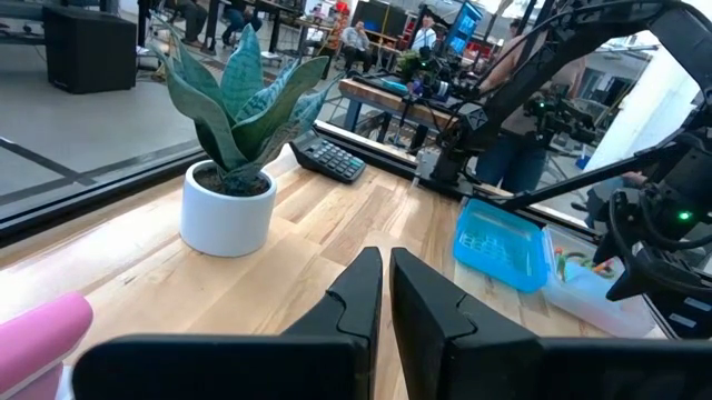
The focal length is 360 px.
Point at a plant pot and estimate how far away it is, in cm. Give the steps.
Position in the image: (224, 220)
Endpoints: (183, 201), (269, 220)
Apparent size = √((269 - 183)² + (220 - 201)²) = 88 px
Actual size ≈ 9.1 cm
Depth = focal length × actual size / apparent size = 360 × 9.1 / 88 = 37.2 cm
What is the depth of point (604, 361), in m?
0.04
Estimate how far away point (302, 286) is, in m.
0.39
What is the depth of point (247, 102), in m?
0.37
